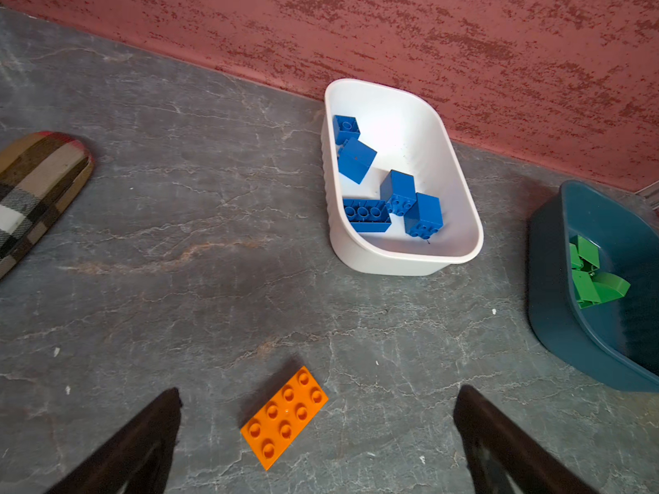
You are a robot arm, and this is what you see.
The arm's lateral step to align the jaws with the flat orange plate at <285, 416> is 0.9 inches to the left.
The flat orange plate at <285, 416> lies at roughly 8.4 inches from the camera.
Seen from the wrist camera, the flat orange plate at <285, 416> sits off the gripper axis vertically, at 4.7 inches down.
